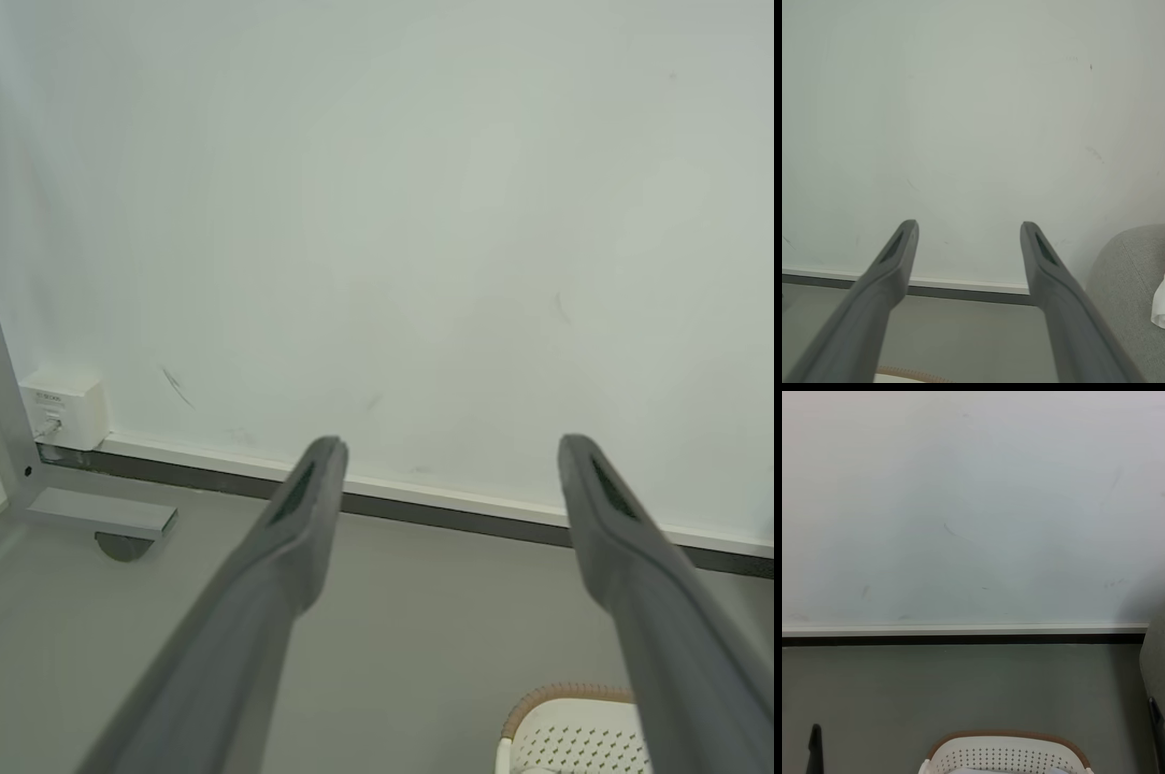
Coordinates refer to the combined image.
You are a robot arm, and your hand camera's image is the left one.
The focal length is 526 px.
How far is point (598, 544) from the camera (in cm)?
8.5
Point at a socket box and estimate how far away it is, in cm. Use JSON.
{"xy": [64, 409], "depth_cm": 66.3}
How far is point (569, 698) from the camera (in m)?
0.437
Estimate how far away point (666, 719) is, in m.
0.062
